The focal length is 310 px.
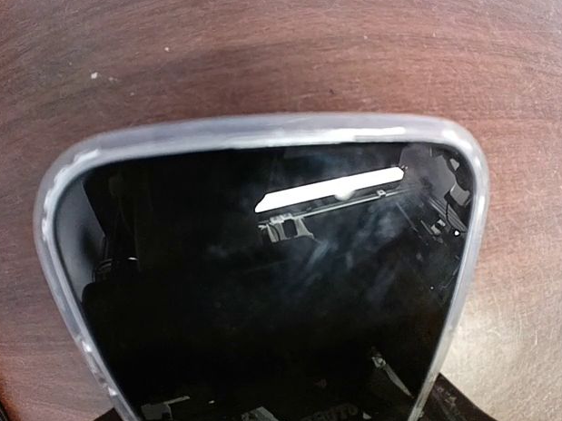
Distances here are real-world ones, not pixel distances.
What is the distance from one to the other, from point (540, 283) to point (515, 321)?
0.02 m

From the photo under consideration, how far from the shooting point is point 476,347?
103mm

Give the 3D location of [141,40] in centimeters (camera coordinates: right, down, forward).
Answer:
(-5.1, -6.2, 9.2)

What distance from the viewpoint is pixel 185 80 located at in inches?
3.70

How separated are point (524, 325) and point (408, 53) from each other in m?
0.13

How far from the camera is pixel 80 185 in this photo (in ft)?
0.30

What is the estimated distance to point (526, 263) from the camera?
105 millimetres

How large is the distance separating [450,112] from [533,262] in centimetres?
8.0

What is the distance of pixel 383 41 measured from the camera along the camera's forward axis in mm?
99

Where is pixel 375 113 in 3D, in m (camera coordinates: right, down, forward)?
(0.032, -0.034, 0.099)

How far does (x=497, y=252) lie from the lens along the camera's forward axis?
4.07 inches

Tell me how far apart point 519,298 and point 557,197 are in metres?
0.05

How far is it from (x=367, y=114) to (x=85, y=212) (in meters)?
0.10

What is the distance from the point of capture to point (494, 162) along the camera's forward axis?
4.05 inches

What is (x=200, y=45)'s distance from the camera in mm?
94

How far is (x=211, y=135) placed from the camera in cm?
9.4

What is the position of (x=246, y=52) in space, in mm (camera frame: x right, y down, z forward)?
(-12, -54, 95)
